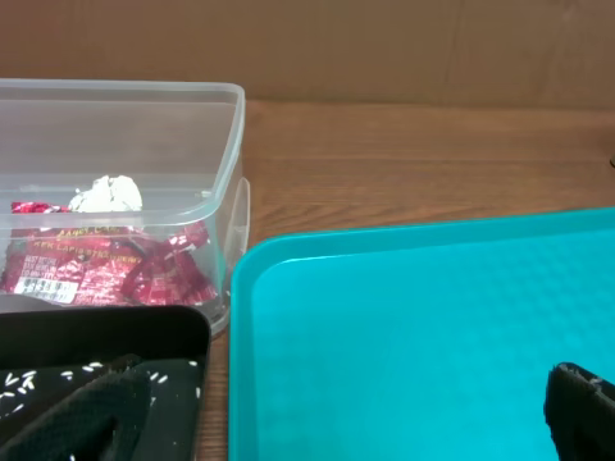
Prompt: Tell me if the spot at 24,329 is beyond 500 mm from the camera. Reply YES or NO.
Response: NO

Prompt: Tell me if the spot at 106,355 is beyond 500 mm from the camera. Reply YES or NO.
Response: NO

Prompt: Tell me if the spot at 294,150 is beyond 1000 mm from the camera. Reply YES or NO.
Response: NO

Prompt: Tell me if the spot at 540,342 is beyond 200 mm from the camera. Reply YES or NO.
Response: YES

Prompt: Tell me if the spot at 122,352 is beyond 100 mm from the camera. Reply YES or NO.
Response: YES

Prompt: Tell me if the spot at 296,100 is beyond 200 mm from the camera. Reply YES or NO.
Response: YES

